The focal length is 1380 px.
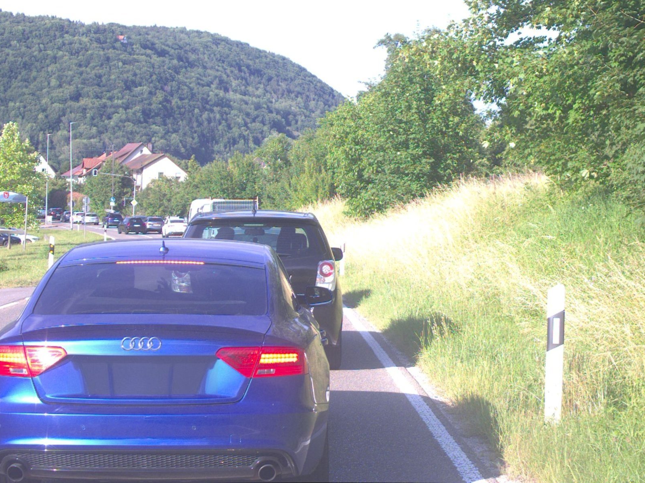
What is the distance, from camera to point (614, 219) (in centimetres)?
2433

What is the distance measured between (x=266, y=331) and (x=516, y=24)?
2101 centimetres

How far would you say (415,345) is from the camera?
16.3 m

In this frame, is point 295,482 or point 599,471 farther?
point 599,471

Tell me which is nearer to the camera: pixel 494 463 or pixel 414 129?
pixel 494 463

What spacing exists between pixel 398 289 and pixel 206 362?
1945 centimetres

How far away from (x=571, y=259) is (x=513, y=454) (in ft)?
41.8

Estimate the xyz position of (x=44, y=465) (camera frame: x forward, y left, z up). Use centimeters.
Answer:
(645, 130, -104)

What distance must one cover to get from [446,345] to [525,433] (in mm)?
5278

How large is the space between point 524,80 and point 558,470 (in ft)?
52.1

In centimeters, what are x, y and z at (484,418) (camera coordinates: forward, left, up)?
(1052, -123, -134)

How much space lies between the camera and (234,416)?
6.43m

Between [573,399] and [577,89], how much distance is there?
14.6 meters

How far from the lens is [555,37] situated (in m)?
27.0

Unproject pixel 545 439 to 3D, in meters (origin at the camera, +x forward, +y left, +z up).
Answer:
(9.07, -1.46, -1.29)

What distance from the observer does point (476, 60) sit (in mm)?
27150

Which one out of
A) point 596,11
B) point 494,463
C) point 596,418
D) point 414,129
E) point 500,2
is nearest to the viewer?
point 494,463

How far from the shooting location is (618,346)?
42.2ft

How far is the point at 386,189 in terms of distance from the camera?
191 feet

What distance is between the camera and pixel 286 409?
21.4ft

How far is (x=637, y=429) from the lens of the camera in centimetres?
899

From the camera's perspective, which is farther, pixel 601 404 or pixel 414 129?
pixel 414 129

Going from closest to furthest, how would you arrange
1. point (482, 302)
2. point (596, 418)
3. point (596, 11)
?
point (596, 418)
point (482, 302)
point (596, 11)
